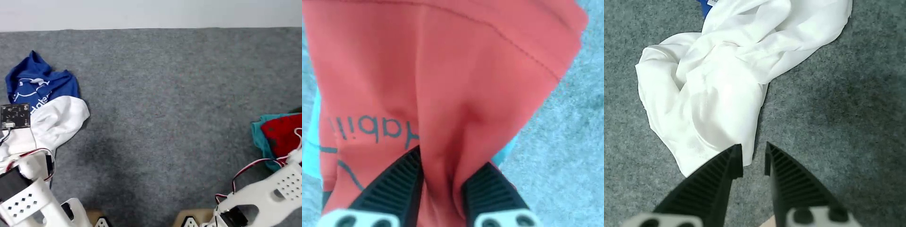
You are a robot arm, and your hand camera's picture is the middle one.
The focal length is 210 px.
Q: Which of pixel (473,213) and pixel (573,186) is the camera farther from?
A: Pixel (573,186)
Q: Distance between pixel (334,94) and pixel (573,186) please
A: ~21.4 cm
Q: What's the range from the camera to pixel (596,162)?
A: ~19.3 cm
